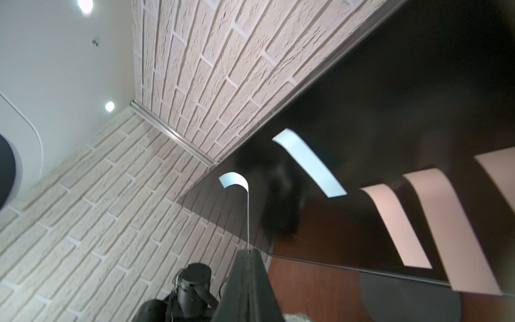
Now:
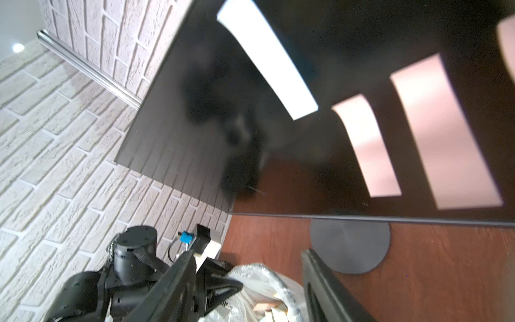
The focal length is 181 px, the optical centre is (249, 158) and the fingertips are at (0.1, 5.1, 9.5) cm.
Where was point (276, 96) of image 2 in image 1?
[311, 178]
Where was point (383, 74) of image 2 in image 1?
[399, 171]
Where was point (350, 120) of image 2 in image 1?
[378, 199]
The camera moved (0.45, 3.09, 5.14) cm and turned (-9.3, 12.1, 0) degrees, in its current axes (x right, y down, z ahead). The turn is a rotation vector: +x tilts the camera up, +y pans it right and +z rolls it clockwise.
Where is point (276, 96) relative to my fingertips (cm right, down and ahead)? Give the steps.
Match in image 1: (311, 178)
Lens distortion: small, but non-square pixels can throw off triangulation
Depth ≈ 14.1 cm
Right of the camera ≈ 2.1 cm
Down from the camera ≈ -4.5 cm
From the fingertips = (right, down, depth) - fingertips = (2.1, -4.5, 14.1) - (0.1, 5.1, 9.5) = (2.0, -9.6, 4.6) cm
Between the fingers? no
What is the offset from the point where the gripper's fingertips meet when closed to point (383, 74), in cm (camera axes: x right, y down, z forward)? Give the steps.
Match in image 1: (399, 171)
Lens distortion: small, but non-square pixels can throw off triangulation
Depth ≈ 10.4 cm
Right of the camera ≈ 7.7 cm
Down from the camera ≈ -4.5 cm
From the fingertips = (right, down, depth) - fingertips = (7.7, -4.5, 10.4) - (0.1, 5.1, 9.5) = (7.6, -9.6, 0.9) cm
Between the fingers? no
